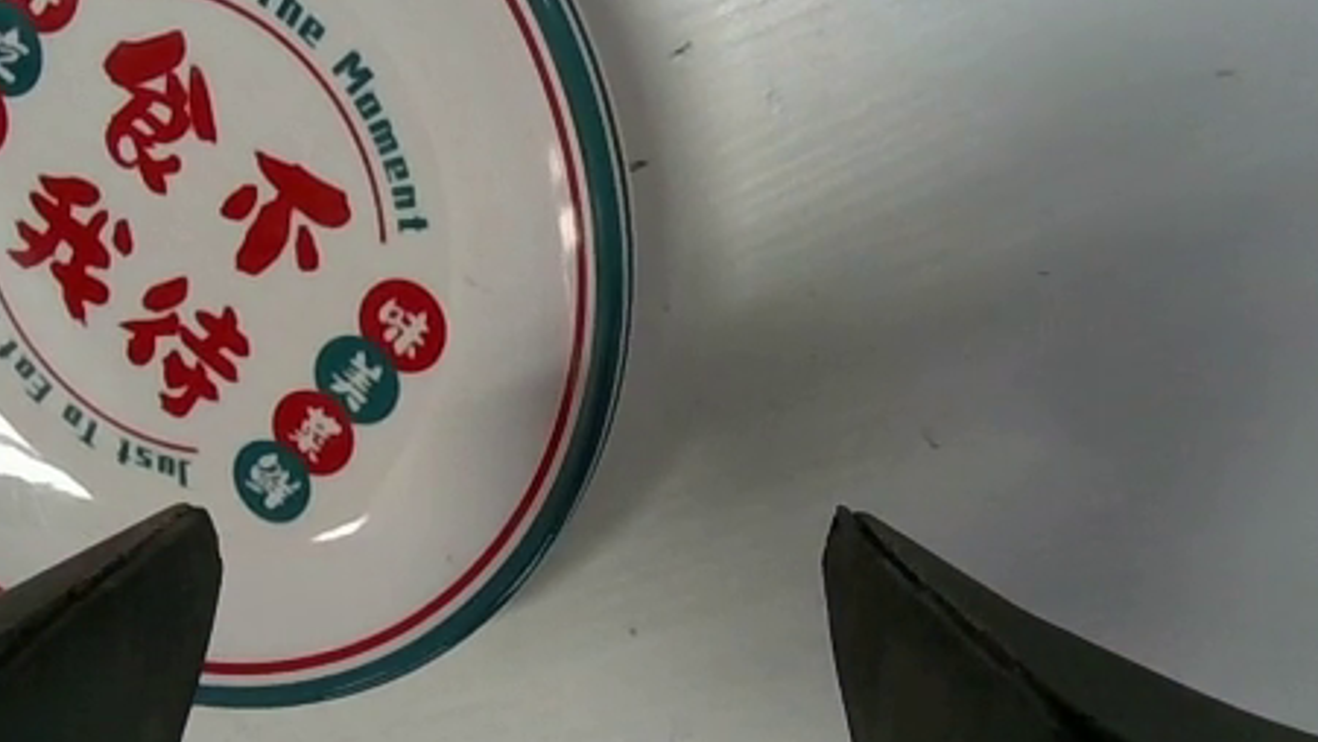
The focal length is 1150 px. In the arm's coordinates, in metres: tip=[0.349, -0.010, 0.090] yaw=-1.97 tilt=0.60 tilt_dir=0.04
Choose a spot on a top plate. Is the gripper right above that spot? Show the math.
Top plate: pixel (147, 153)
Going straight down, the gripper lands at: (652, 364)
Offset right in the picture ≈ -0.102 m
Offset up in the picture ≈ 0.036 m
Picture right, in the arm's axes = (cos(yaw), sin(yaw)) = (cos(-1.97), sin(-1.97)) = (-0.389, -0.921)
Picture up, in the arm's axes = (-sin(yaw), cos(yaw)) = (0.921, -0.389)
Move = offset right × picture right + offset up × picture up = -0.102 × (-0.389, -0.921) + 0.036 × (0.921, -0.389) = (0.073, 0.080) m
Goal = tip + move = (0.349, -0.010) + (0.073, 0.080) = (0.422, 0.070) m
Length of the move = √(0.073² + 0.080²) = 0.108 m
Lined up (within 0.02 m)? 0.108 ≥ 0.02, so no
